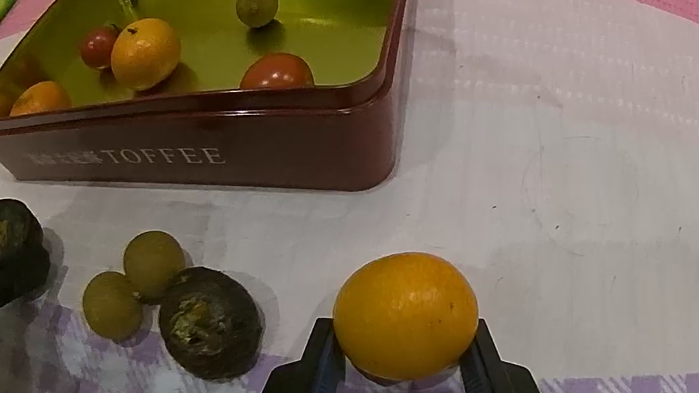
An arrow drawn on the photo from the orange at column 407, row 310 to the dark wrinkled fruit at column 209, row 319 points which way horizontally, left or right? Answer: left
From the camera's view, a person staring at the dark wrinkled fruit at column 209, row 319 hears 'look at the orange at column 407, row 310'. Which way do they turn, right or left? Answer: right
